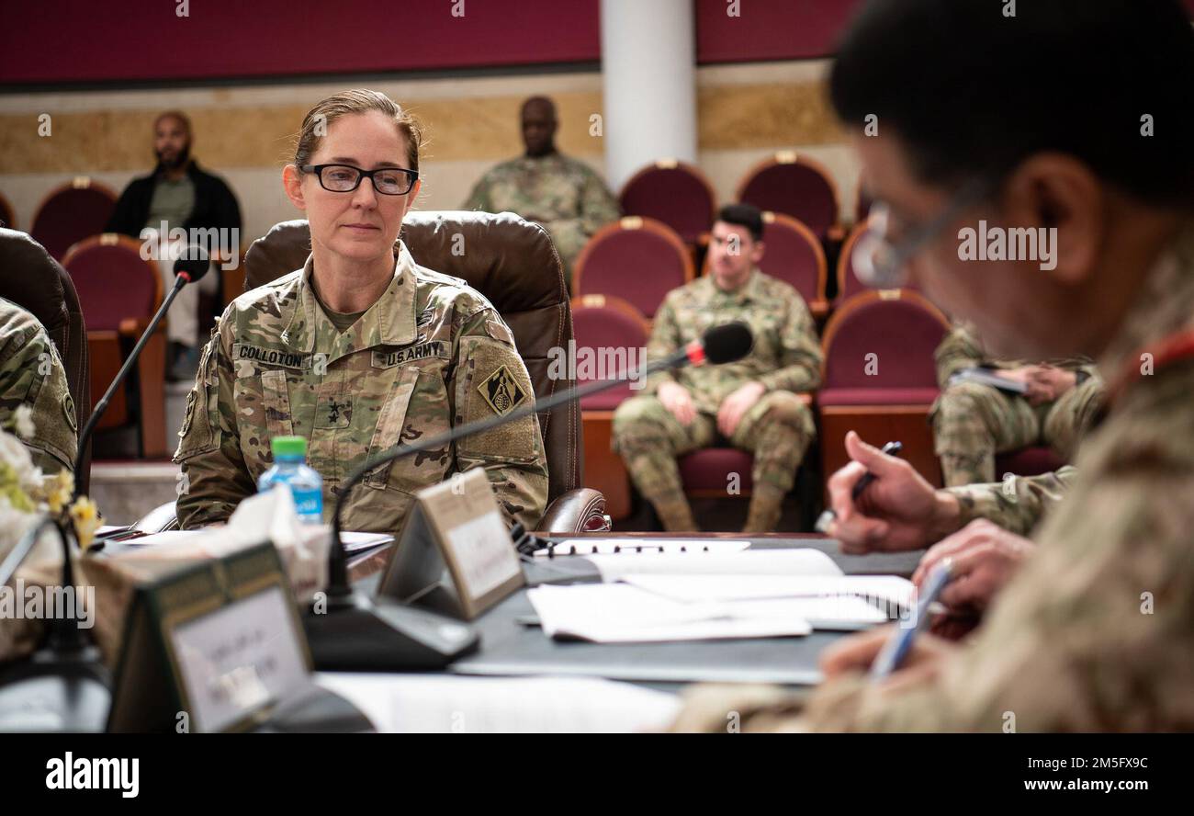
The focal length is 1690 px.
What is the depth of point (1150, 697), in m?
0.863
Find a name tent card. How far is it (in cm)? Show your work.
Position in the image: (210, 645)
Opposite edges: (107, 727), (287, 583)
Size in the image = sqrt((287 - 107)**2 + (727 - 583)**2) = 231 px
Real size ~ 14.6 cm
Distance = focal length * real size / size in the image = 1690 * 14.6 / 231 = 106.8 cm
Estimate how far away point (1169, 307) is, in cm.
92.3
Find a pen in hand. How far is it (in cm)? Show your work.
Position in the image: (912, 629)
Opposite edges: (874, 681), (951, 561)
Size in the image = sqrt((951 - 874)**2 + (681 - 561)**2) = 143 px
Real size ~ 9.1 cm
Distance = focal length * real size / size in the image = 1690 * 9.1 / 143 = 107.5 cm
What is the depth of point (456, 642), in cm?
125.1
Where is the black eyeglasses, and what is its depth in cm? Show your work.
Position in the image: (354, 175)
Opposite edges: (298, 168), (414, 182)
Size in the image = sqrt((414 - 298)**2 + (182 - 168)**2) = 117 px
Real size ~ 13.9 cm
Distance = focal length * real size / size in the image = 1690 * 13.9 / 117 = 200.8 cm
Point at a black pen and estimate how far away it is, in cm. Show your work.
Position in the image: (856, 488)
Opposite edges: (816, 530), (900, 442)
Size in the image = sqrt((900 - 816)**2 + (530 - 442)**2) = 122 px
Real size ~ 10.4 cm
Distance = focal length * real size / size in the image = 1690 * 10.4 / 122 = 144.1 cm
